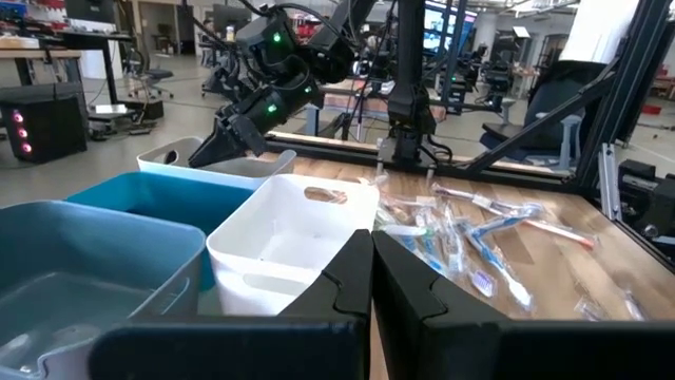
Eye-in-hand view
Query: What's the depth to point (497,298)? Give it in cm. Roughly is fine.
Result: about 37 cm
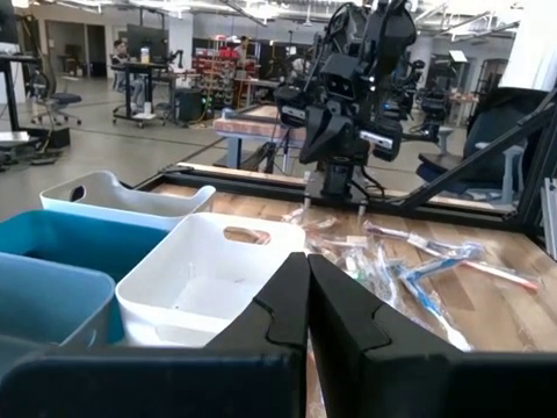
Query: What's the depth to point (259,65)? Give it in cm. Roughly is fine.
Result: about 468 cm
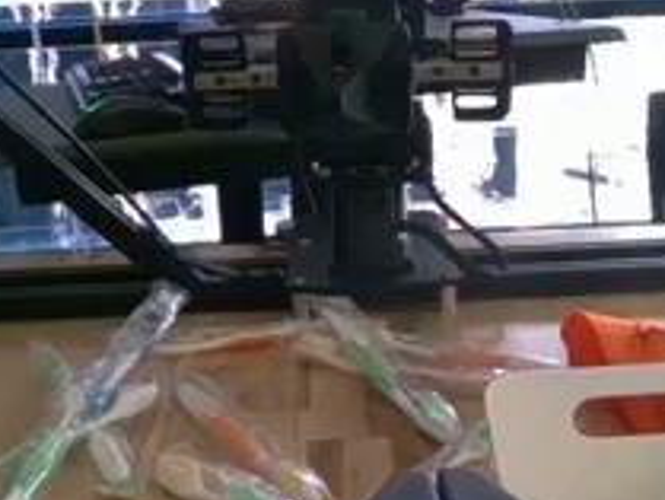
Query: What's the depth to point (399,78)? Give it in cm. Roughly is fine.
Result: about 58 cm
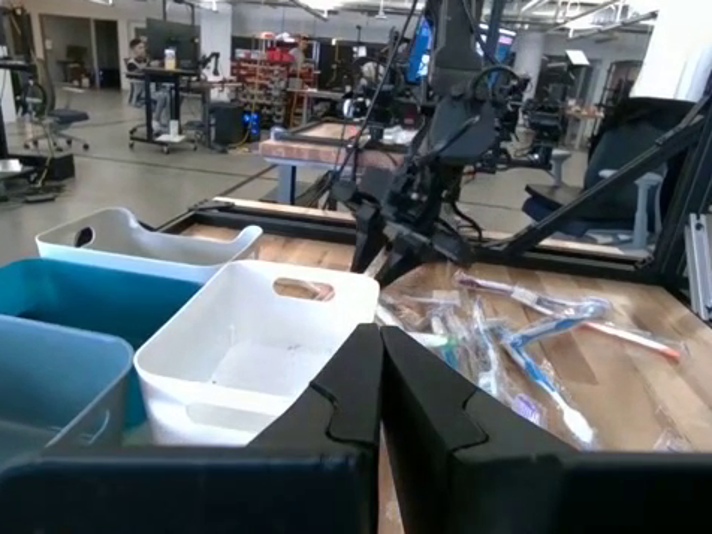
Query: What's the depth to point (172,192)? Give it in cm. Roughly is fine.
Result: about 382 cm
